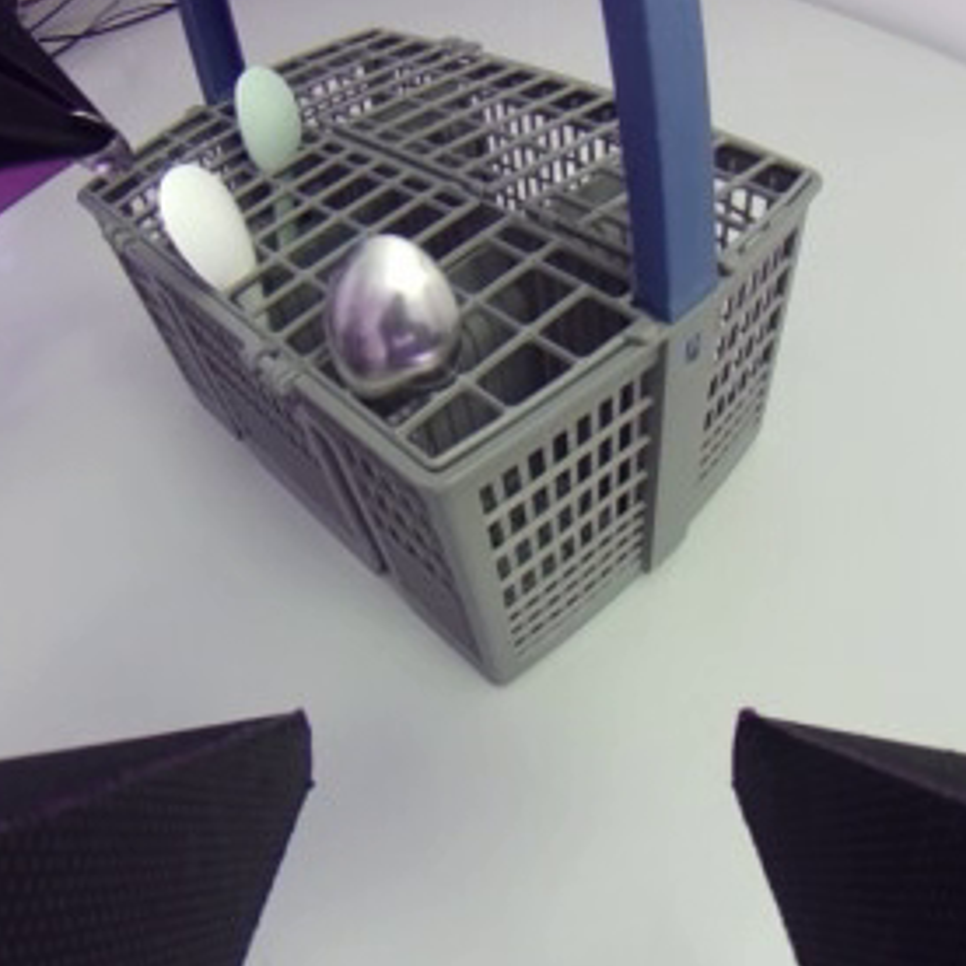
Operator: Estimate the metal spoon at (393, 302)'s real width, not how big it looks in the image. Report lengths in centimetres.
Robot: ~2.7 centimetres
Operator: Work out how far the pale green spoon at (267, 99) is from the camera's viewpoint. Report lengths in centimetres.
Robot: ~21.2 centimetres
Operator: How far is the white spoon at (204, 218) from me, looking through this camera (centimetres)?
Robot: ~18.0 centimetres
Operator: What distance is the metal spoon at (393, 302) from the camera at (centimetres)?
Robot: ~15.3 centimetres
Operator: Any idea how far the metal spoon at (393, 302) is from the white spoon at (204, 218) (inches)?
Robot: ~2.8 inches
